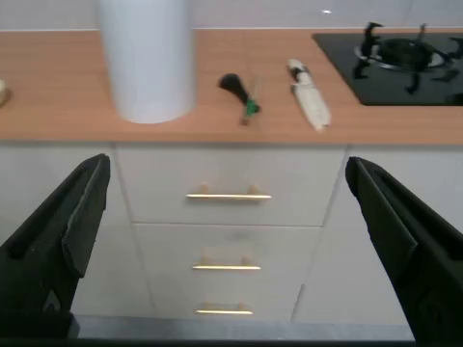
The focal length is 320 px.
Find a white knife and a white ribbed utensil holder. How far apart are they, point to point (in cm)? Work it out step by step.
White knife: pixel (308, 91), depth ≈ 56.1 cm
White ribbed utensil holder: pixel (145, 58), depth ≈ 44.2 cm
Gap across the image ≈ 26.7 cm
Depth gap = 56.1 - 44.2 = 11.9 cm
Total distance = sqrt(gap across the image^2 + depth gap^2) = sqrt(26.7^2 + 11.9^2) = 29.2 cm
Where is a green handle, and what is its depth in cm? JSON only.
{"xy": [239, 93], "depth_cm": 56.2}
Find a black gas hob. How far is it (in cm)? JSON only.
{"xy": [417, 63], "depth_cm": 65.8}
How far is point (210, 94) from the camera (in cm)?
57.9
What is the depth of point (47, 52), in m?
0.800
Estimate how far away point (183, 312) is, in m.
0.900
